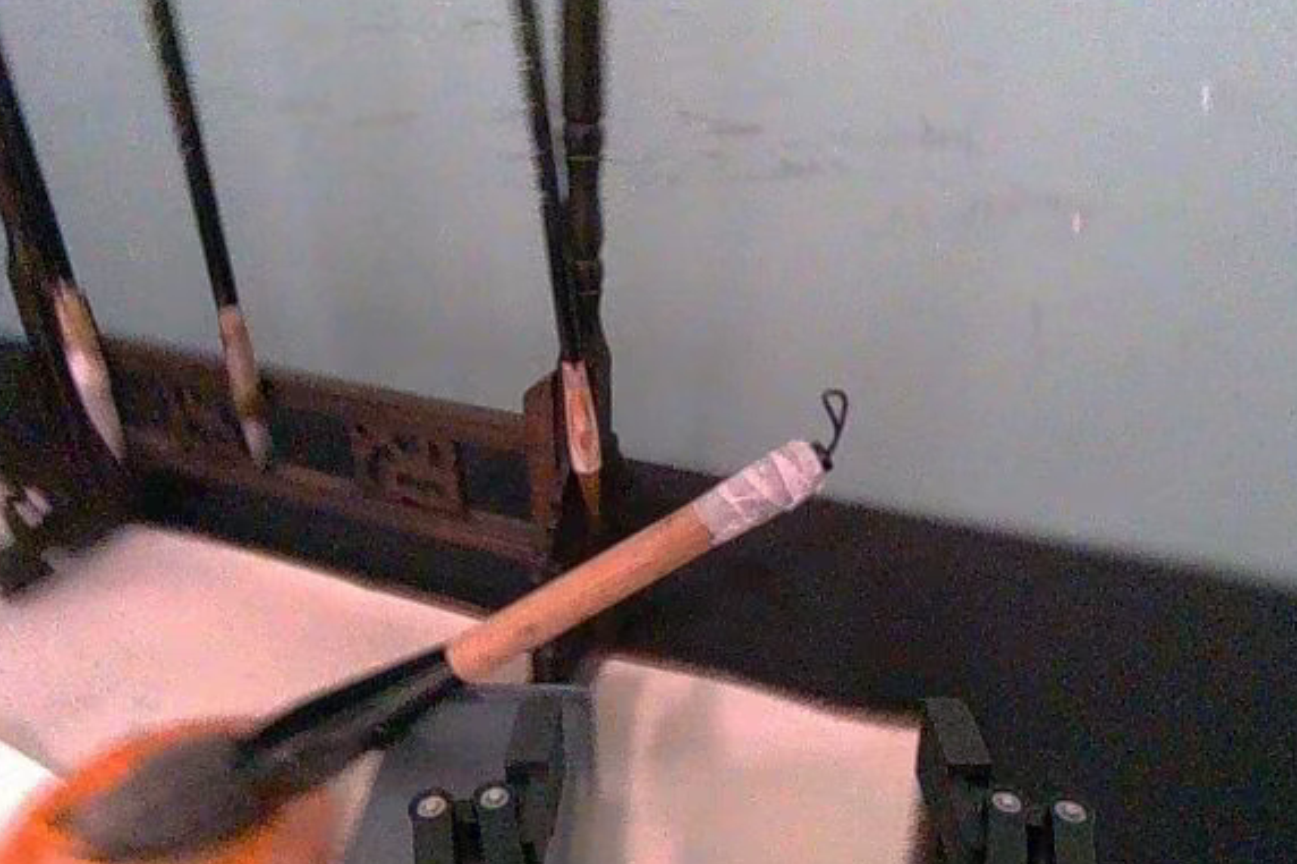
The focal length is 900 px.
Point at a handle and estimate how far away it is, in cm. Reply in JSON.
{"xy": [790, 475], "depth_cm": 22.4}
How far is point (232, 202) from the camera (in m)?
0.52
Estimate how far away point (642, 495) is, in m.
0.47
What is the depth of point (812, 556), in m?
0.42
